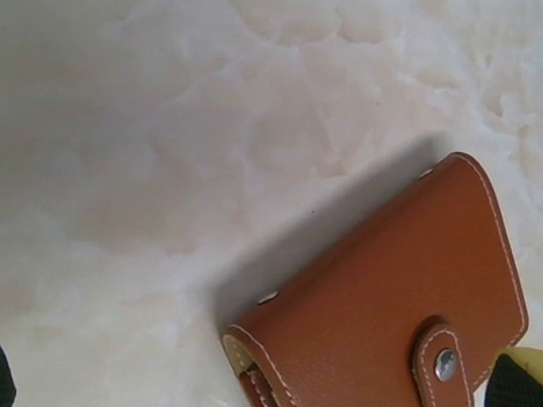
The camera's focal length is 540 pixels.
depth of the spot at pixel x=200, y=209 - 5.7 in
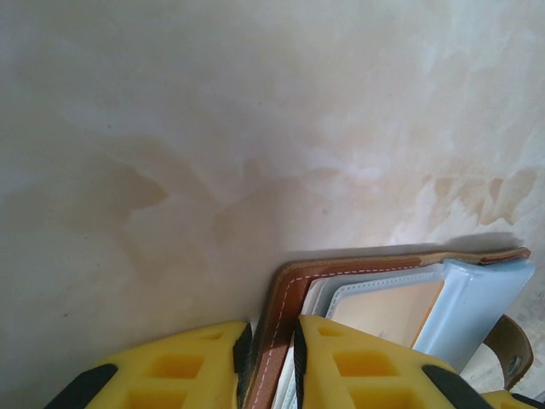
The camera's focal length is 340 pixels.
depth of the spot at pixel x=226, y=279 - 3.1 in
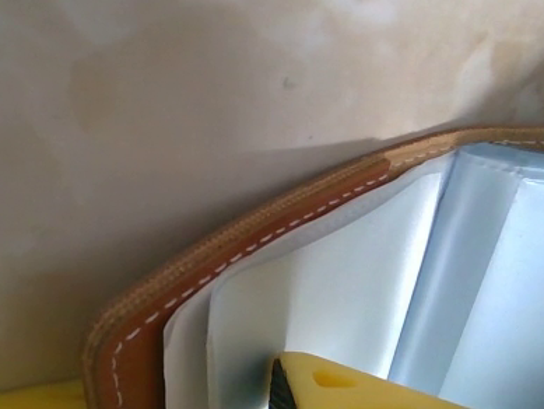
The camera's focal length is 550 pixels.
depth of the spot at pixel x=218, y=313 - 3.1 in
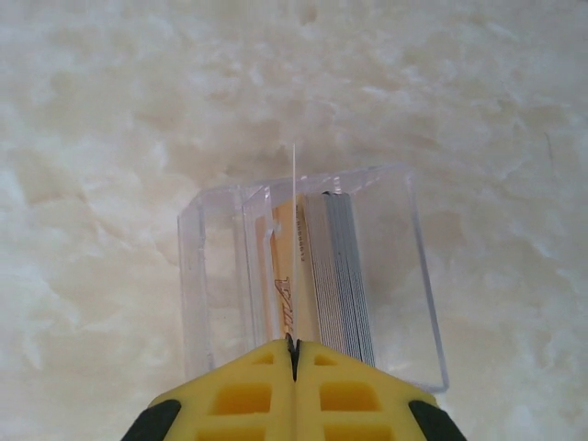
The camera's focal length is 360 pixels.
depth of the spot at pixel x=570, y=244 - 9.6 in
